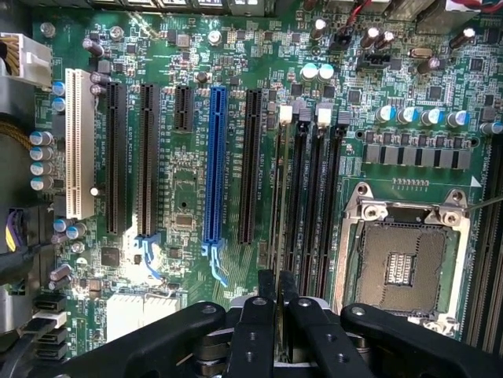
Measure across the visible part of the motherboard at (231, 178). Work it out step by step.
True size ≈ 27.5 cm
Edge pixels: (32, 182), (488, 175)
Size in the image = √((488 - 32)² + (182 - 175)²) = 456 px
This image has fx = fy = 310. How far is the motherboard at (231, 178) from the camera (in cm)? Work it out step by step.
Depth = focal length · true size / size in the image = 310 · 27.5 / 456 = 18.7 cm
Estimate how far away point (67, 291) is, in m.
0.205
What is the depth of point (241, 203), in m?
0.183
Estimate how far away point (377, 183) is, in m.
0.186
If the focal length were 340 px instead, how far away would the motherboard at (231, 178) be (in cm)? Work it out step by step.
Depth = focal length · true size / size in the image = 340 · 27.5 / 456 = 20.5 cm
